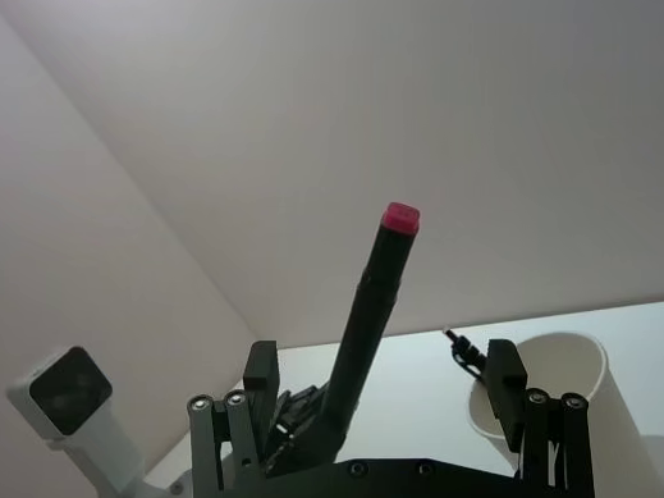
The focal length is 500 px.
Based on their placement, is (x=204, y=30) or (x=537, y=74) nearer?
(x=537, y=74)

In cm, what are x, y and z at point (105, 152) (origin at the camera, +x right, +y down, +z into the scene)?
(-43.7, -18.6, 98.5)

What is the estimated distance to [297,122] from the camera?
2.045 feet

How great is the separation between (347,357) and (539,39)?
0.323 meters

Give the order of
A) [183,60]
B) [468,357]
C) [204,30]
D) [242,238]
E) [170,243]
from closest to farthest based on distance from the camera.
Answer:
[468,357] → [204,30] → [183,60] → [242,238] → [170,243]

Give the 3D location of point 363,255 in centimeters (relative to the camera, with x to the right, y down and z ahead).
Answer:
(4.5, 0.9, 70.1)

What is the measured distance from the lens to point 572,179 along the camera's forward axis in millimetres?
448

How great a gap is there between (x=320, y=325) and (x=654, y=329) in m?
0.566

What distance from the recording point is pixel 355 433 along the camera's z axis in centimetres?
60.0

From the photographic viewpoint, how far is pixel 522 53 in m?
0.409

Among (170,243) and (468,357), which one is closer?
(468,357)

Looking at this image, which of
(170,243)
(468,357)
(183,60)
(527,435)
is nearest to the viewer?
(527,435)

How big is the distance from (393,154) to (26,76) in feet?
2.477

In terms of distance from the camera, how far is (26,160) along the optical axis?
0.902 meters

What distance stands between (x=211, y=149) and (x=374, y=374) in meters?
0.415

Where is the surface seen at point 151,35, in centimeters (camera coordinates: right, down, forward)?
(-24.8, -29.4, 69.6)

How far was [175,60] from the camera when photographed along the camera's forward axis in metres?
0.697

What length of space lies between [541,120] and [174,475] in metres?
0.784

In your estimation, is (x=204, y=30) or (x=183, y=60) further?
(x=183, y=60)

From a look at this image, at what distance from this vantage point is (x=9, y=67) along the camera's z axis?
0.913 m

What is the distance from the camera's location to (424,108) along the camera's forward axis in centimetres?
50.0

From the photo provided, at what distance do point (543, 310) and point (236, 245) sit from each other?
21.43 inches

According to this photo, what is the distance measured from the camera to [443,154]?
0.519 m
